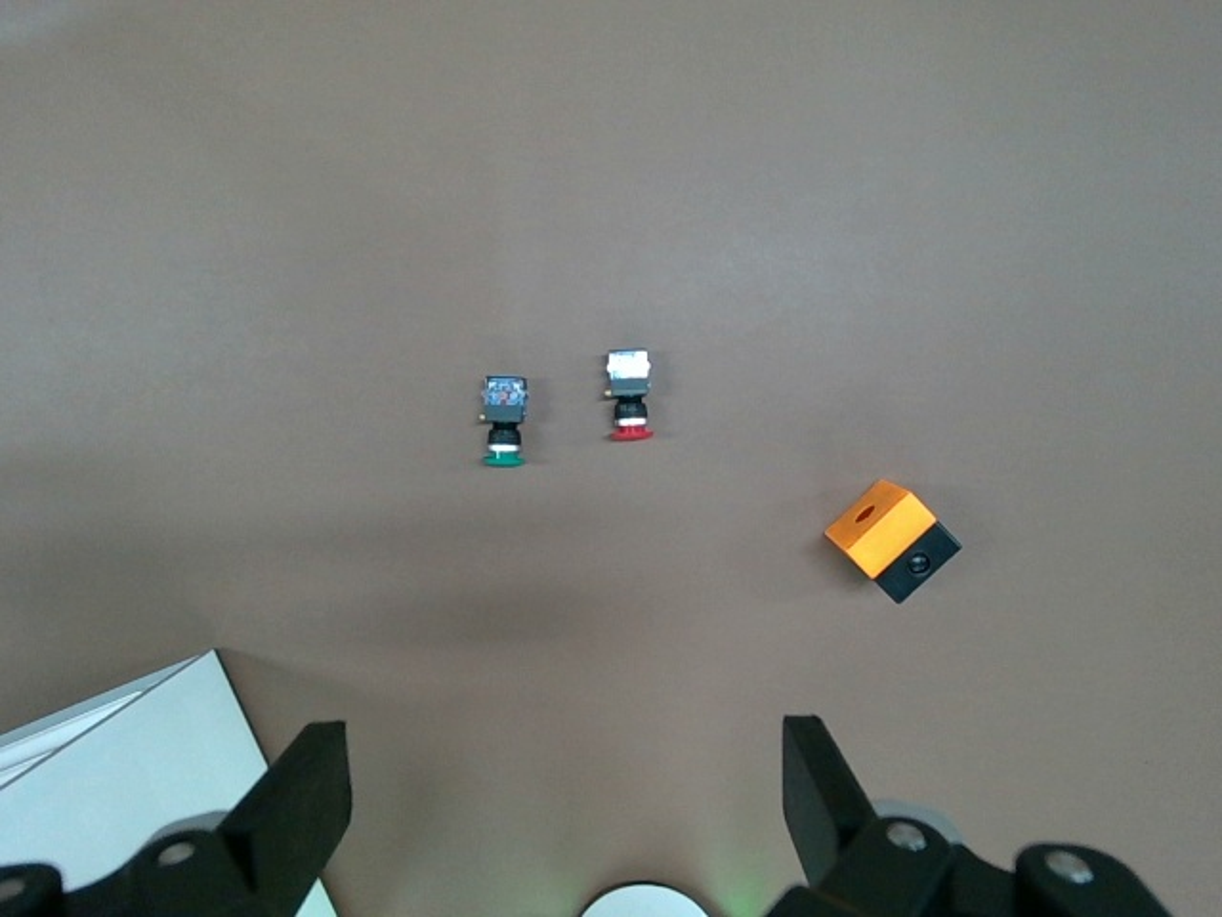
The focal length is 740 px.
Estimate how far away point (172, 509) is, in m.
0.69
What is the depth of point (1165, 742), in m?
0.70
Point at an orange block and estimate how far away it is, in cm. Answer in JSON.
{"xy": [881, 526], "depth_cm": 60.4}
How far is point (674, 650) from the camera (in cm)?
69.9
